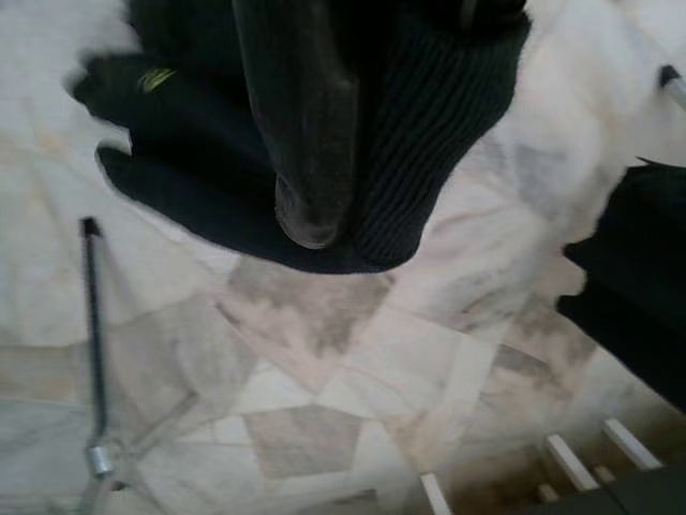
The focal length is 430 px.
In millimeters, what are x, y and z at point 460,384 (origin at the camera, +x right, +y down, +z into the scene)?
(297, 297, 1061)

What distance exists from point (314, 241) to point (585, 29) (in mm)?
860

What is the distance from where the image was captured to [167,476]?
3.283ft

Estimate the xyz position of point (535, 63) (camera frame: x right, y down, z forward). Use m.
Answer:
(0.336, -0.346, 0.731)

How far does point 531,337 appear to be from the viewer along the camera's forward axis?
3.403ft

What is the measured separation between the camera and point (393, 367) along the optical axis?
0.984 metres

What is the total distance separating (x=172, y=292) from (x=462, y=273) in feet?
1.897

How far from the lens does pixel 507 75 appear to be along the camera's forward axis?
0.214 ft

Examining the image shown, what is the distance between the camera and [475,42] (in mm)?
63

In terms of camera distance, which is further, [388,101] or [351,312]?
[351,312]

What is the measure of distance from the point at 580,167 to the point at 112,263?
90.5 centimetres

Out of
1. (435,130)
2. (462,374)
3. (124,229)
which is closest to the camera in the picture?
(435,130)

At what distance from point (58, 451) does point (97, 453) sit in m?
0.530

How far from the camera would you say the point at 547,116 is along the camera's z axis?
30.92 inches

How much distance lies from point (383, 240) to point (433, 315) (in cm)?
89.0

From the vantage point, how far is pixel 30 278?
0.750 metres

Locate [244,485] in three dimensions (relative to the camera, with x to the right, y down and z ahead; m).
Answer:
(-0.239, 0.552, 1.071)

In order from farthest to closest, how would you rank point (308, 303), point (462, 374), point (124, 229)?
1. point (462, 374)
2. point (308, 303)
3. point (124, 229)

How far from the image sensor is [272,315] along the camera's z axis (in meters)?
0.854

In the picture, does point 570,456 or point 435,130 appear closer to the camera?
point 435,130

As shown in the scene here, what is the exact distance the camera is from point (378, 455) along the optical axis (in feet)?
3.689

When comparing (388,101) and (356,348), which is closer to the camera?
(388,101)

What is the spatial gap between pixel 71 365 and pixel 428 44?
3.166 feet
